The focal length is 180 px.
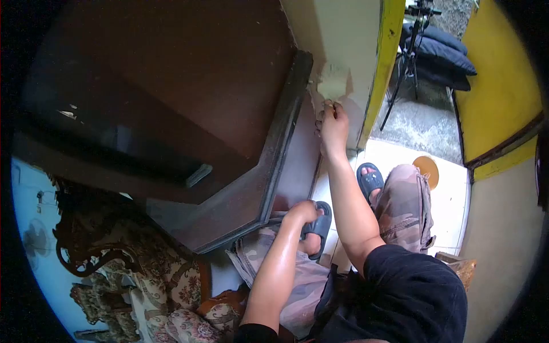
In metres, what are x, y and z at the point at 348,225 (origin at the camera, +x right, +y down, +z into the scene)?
(0.149, 0.130, 0.357)

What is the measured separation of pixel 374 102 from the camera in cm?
45.0

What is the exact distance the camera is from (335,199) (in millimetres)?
370

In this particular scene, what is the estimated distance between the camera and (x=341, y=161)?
34.0cm

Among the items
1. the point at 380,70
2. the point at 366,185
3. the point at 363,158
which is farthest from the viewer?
the point at 363,158

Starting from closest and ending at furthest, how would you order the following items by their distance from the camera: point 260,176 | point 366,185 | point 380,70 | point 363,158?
point 260,176 < point 380,70 < point 366,185 < point 363,158

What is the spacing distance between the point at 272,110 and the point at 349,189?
0.718ft

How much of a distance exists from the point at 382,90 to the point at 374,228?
1.169ft

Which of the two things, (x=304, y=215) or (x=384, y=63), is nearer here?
(x=384, y=63)

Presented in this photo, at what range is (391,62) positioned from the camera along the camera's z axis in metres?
0.284

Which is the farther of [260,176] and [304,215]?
[304,215]

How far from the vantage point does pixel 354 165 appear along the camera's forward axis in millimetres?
889

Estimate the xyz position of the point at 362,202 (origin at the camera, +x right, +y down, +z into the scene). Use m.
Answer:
(0.174, 0.075, 0.342)

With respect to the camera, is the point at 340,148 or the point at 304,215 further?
the point at 304,215

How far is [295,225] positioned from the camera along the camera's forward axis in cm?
40.2

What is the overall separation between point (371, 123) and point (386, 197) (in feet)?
1.105

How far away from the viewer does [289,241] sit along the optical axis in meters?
0.386

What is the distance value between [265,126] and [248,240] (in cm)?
29.9

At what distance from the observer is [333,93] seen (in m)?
0.363

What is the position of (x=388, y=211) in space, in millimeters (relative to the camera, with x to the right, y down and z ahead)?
(251, 105, 349)

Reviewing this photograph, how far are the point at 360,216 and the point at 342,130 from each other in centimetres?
19.0

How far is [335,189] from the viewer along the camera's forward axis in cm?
36.0

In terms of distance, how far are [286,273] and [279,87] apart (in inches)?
15.58
